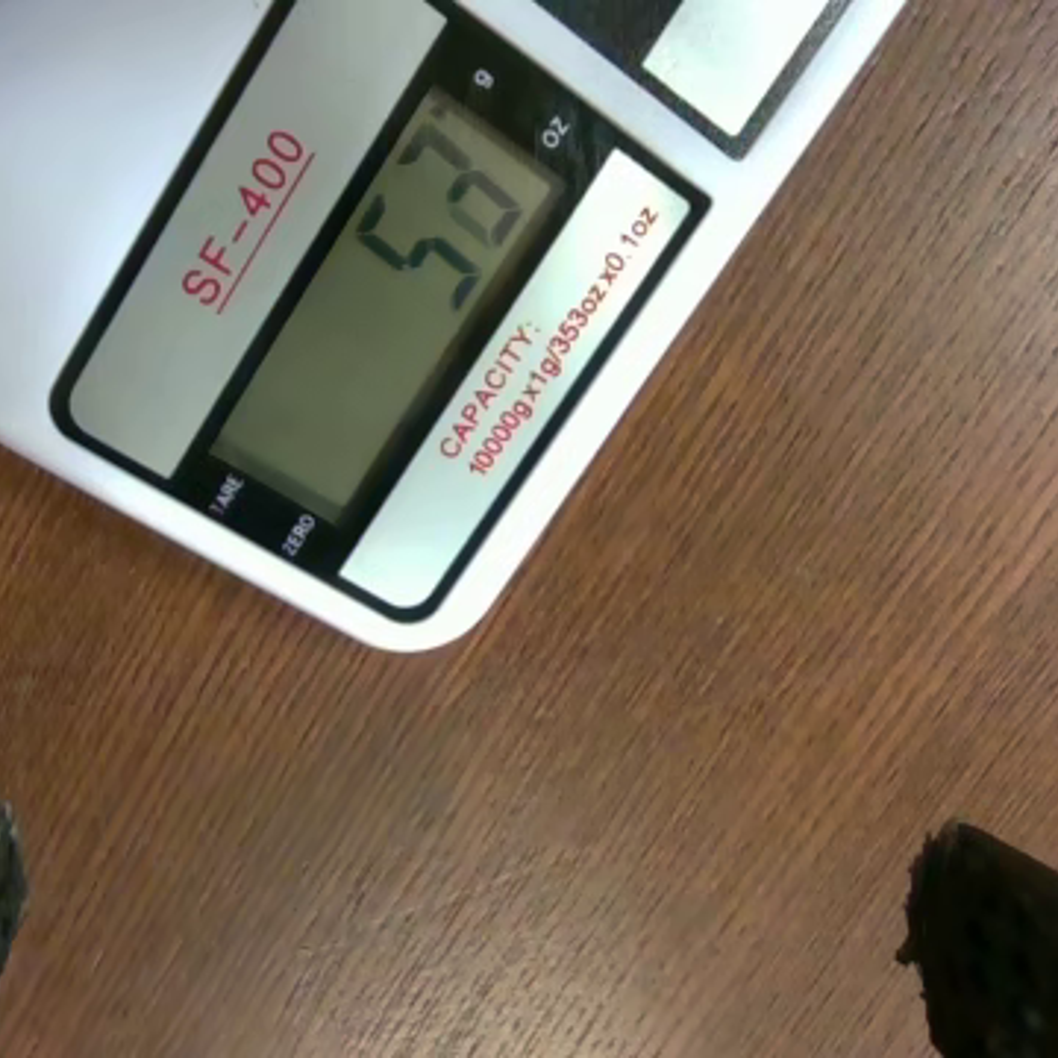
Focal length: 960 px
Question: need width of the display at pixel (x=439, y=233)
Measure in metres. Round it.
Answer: Somewhere near 0.02 m.

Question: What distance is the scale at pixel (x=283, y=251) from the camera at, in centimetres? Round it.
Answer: It's 11 cm away.

